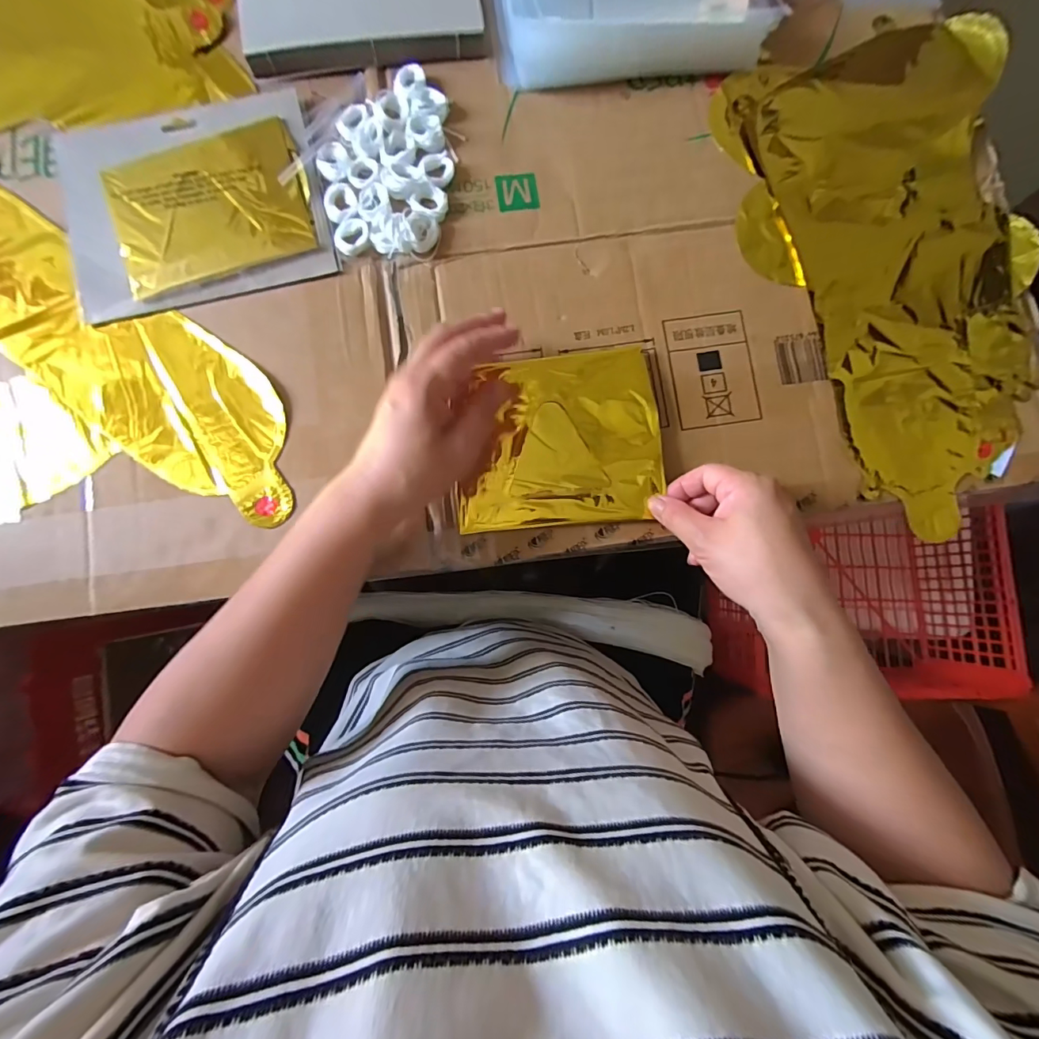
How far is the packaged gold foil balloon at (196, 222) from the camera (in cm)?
35.8
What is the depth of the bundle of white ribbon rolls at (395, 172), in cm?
35.7
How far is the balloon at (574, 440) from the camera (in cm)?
34.2
